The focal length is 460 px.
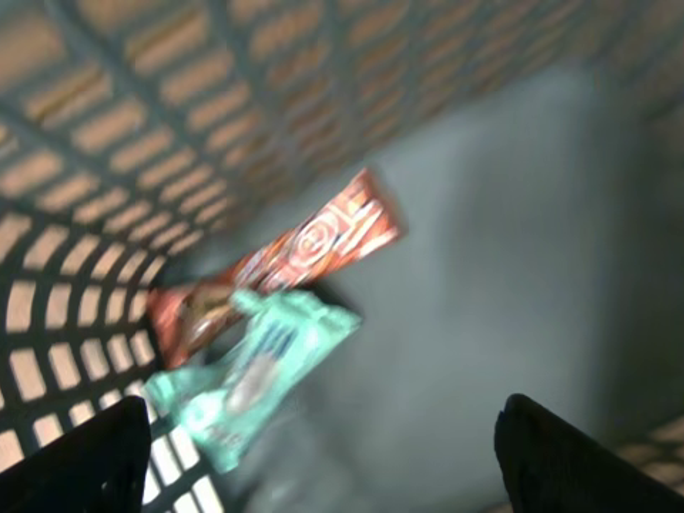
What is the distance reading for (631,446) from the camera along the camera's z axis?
11.16 inches

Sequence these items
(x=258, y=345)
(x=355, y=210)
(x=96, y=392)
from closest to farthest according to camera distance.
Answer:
(x=96, y=392) < (x=258, y=345) < (x=355, y=210)

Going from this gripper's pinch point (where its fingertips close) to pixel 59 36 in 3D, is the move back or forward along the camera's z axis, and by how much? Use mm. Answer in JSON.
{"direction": "forward", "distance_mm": 24}

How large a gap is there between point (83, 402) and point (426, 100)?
246 millimetres

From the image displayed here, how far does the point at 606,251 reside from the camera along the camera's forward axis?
301mm

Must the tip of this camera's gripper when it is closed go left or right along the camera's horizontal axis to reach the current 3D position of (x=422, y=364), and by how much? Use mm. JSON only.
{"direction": "right", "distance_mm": 57}

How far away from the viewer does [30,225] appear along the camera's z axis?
0.18 meters

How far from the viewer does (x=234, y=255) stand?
1.029 ft

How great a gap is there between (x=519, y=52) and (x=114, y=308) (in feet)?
0.92

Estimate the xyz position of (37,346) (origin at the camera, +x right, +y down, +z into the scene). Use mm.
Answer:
(-142, 42, 208)

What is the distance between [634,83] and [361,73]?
207 mm

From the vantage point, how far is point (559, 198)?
0.31 meters

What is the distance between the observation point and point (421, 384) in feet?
0.99

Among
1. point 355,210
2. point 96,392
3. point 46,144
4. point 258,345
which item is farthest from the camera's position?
point 355,210

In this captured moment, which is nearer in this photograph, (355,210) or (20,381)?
(20,381)

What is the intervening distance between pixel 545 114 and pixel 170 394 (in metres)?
0.30

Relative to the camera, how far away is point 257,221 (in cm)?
30.8

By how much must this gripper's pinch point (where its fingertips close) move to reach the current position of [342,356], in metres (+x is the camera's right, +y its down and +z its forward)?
(0.005, 0.032, 0.211)

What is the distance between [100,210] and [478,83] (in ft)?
0.73

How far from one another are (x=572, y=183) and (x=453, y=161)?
0.08 m

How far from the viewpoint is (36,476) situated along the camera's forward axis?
60mm

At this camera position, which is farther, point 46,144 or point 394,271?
point 394,271

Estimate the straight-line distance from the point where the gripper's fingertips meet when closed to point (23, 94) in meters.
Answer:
0.12

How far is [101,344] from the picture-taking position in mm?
252

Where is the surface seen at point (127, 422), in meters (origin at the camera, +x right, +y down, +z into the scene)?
(-0.040, 0.031, 0.085)

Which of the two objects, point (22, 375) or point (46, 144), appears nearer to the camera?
point (46, 144)

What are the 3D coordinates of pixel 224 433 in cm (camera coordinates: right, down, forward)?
(-7.0, 10.6, 27.2)
